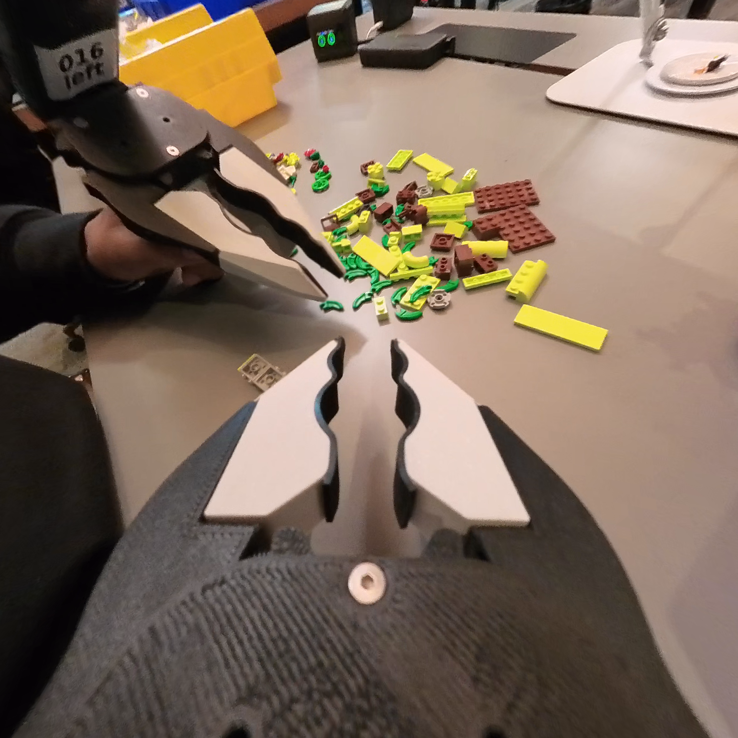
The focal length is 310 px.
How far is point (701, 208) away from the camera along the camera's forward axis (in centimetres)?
22.0

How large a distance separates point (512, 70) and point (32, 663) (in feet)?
2.166

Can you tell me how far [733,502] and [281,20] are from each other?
98.1 centimetres

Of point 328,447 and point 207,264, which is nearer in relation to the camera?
point 328,447

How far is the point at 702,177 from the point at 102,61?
0.397 meters

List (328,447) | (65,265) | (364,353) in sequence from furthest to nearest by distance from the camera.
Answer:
(65,265) > (364,353) > (328,447)

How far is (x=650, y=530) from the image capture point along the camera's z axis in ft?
0.433

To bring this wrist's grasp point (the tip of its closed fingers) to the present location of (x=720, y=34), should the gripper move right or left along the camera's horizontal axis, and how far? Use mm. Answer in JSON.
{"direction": "right", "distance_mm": 387}

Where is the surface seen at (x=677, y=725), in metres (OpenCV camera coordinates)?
(0.040, 0.046, 0.040)

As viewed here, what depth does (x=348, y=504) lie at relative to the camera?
0.161 m

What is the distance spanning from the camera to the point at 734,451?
14.1cm

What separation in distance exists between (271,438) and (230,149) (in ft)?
0.657

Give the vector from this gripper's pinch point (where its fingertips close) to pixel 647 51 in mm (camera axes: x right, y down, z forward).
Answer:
(297, -325, 178)

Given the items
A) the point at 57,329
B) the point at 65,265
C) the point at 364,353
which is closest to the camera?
the point at 364,353

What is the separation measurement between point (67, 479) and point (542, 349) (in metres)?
0.288

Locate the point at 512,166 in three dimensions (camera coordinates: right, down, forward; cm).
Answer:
(13.4, -18.9, 28.9)

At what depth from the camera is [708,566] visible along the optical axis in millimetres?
123

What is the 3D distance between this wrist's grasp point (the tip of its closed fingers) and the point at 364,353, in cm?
5.7

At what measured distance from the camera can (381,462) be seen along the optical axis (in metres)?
0.169

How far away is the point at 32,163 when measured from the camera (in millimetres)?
607

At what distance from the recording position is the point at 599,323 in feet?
0.617

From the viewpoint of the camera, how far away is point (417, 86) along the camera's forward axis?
428 mm

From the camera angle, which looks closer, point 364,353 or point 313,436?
point 313,436

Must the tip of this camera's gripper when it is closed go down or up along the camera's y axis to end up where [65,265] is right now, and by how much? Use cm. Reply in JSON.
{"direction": "up", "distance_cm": 6.5}

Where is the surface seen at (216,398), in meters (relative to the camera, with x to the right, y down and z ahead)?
(-0.105, 0.020, 0.213)

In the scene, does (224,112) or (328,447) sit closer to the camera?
(328,447)

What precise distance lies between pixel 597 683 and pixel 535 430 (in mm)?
136
